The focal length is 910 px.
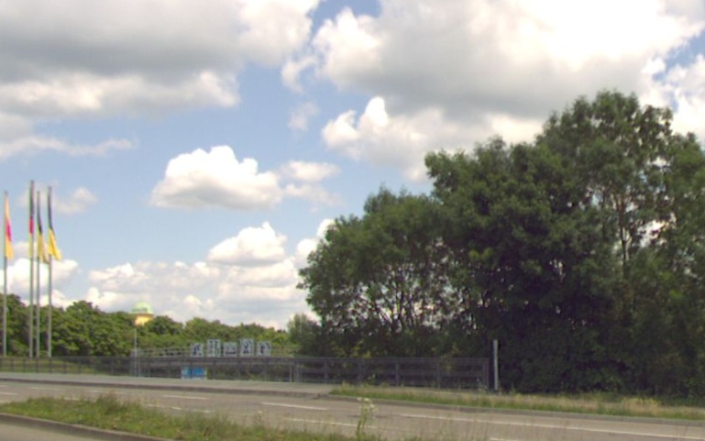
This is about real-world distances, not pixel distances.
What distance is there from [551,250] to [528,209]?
1411mm

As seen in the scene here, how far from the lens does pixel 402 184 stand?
38.4m

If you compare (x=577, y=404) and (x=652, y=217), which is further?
(x=652, y=217)

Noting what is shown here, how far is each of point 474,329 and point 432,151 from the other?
9.04 meters

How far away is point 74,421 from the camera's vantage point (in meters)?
15.2

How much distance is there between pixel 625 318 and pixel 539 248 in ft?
12.1

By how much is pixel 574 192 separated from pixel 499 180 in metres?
2.43

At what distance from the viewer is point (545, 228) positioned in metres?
27.7

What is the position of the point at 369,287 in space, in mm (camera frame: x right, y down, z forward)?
(777, 2696, 37897)

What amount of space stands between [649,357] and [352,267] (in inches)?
434

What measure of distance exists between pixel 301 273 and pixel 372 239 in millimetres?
5132

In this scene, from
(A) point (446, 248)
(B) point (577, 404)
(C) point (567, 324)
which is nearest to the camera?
(B) point (577, 404)

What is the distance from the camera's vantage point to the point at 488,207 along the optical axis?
2952 centimetres

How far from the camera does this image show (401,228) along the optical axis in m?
32.8

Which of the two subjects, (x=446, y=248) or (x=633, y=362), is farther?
(x=446, y=248)

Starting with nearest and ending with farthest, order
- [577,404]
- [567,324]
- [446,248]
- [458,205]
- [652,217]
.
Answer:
[577,404] < [652,217] < [567,324] < [458,205] < [446,248]

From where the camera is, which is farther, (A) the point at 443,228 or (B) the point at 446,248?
(B) the point at 446,248

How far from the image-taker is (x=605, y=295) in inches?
1131

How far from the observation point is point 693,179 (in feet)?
88.1

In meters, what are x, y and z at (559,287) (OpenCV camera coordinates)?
(6.57, 2.02, 28.34)

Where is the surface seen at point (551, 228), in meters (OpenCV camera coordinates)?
(6.09, 0.21, 27.55)

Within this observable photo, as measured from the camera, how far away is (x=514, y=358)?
3038cm

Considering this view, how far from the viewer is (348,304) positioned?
3789cm
